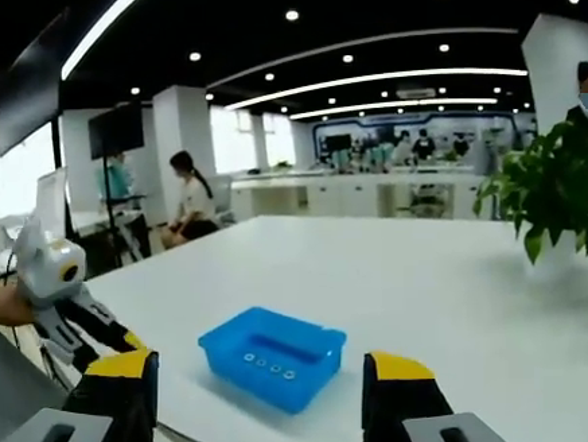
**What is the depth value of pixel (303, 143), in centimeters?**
521.7

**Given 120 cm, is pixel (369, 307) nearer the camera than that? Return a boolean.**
True

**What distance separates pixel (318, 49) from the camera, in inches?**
130.4

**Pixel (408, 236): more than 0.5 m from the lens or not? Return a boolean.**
True

